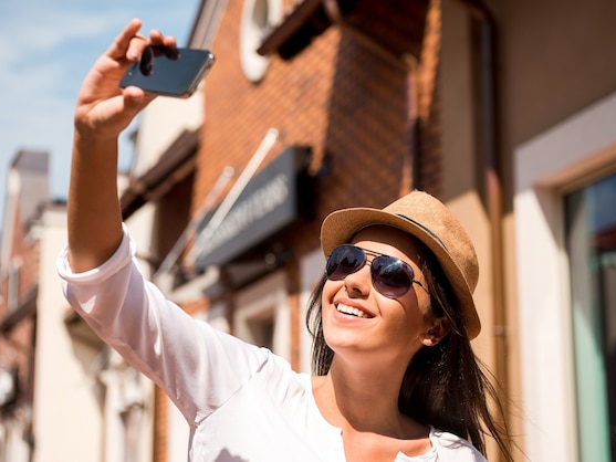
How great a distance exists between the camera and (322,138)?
9.02 metres

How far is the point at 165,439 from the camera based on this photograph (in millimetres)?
12418

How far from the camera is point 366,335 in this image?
2.84 m

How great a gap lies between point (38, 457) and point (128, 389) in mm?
5066

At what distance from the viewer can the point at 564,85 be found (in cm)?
612

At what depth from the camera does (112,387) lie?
1644cm

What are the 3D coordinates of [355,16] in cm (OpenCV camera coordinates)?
(35, -158, 828)

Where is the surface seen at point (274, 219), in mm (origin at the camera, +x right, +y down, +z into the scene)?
(-272, -95, 9235)

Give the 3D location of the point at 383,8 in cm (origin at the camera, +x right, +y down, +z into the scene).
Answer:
(55, -163, 823)

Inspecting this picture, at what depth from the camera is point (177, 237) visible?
1332 cm

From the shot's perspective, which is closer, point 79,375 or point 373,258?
point 373,258

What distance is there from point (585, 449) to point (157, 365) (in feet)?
13.4

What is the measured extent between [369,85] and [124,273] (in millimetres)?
6130

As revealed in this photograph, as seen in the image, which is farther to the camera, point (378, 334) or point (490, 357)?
point (490, 357)

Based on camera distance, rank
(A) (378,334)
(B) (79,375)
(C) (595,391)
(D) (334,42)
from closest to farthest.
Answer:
(A) (378,334) → (C) (595,391) → (D) (334,42) → (B) (79,375)

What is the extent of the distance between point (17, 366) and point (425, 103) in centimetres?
1668

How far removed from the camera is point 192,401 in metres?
2.63

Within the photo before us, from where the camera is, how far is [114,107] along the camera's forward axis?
2.29 metres

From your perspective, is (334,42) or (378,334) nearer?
(378,334)

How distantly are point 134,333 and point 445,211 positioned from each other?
3.67ft

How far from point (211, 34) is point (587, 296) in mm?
7074

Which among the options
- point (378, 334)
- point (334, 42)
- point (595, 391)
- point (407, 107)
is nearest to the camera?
point (378, 334)

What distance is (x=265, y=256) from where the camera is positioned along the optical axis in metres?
9.76
